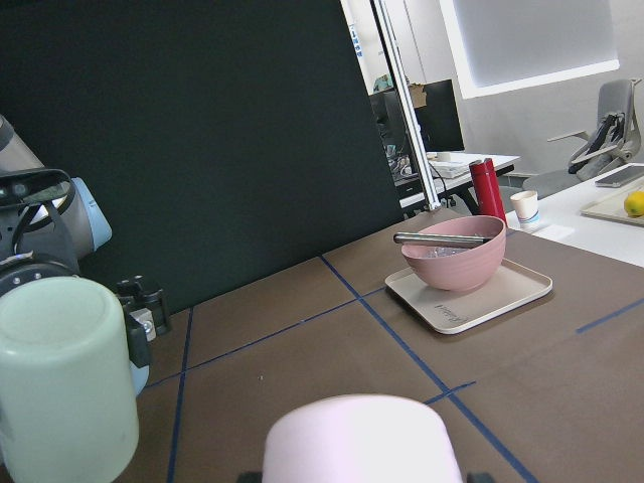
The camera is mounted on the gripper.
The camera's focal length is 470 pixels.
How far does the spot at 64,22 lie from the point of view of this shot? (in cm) 110.6 cm
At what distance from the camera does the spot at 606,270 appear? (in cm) 78.2 cm
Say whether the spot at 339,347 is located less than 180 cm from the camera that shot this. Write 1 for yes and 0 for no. 1
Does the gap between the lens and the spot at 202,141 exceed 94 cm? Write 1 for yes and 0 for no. 1
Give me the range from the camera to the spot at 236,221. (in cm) 131.0 cm
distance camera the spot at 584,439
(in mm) 488 mm
